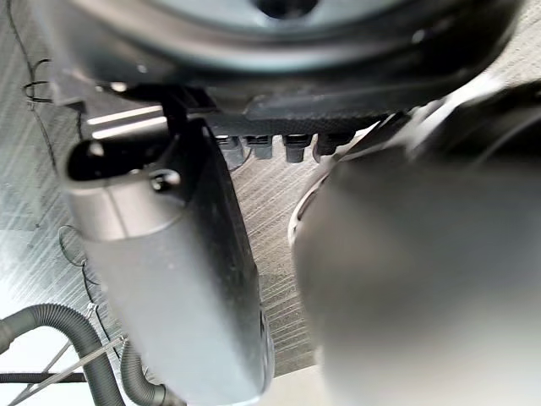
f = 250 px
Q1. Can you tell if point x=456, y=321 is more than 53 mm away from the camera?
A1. Yes.

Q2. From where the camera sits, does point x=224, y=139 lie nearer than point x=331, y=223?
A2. Yes.

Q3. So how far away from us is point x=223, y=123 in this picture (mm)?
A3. 77 mm.

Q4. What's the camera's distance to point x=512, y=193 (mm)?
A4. 86 mm.

